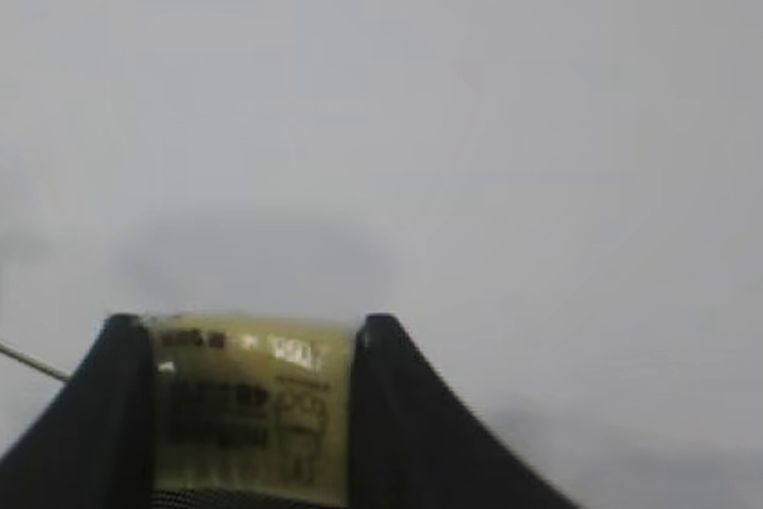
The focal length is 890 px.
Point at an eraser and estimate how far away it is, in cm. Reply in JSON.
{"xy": [249, 415], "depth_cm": 11.3}
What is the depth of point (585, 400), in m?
0.285
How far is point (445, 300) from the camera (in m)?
0.312
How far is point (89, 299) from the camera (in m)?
0.315
